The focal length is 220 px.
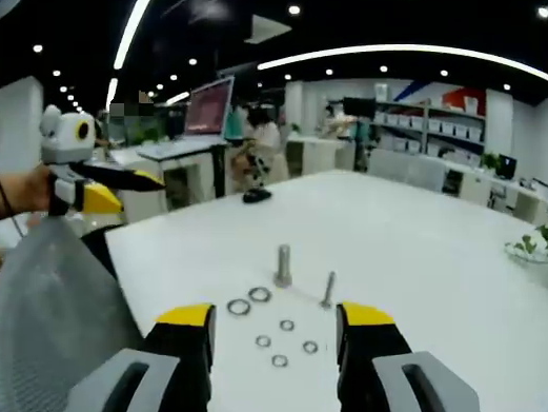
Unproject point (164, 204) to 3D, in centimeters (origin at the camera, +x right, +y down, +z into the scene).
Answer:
(-105.5, -1.2, 198.0)

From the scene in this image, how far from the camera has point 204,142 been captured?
773 mm

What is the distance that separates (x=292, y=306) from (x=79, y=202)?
28.6 centimetres

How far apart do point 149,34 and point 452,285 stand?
3985 mm

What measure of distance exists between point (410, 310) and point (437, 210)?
0.567 meters

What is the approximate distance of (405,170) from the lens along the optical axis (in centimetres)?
97.9

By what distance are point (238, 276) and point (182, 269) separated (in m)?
0.102

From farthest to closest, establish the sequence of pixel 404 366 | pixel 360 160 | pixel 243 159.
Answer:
pixel 360 160 → pixel 243 159 → pixel 404 366

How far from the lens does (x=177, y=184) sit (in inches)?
93.68

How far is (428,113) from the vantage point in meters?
3.264

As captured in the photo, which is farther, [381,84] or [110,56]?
[381,84]

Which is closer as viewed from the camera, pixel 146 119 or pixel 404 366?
pixel 404 366

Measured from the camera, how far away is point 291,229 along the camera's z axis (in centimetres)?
51.9

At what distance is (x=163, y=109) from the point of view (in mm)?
3724

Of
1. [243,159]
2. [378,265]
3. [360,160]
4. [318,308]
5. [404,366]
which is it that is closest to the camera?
[404,366]

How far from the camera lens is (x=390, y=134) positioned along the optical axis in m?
3.801

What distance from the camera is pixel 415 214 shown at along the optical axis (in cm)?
61.2

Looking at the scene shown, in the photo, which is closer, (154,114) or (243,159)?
(243,159)

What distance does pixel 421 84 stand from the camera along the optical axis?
3385mm

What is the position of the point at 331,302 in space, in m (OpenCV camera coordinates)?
(0.083, 0.137, 0.290)

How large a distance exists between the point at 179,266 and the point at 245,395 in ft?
0.858

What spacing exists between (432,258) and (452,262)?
0.173 ft

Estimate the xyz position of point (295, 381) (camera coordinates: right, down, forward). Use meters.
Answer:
(0.023, 0.179, 0.176)
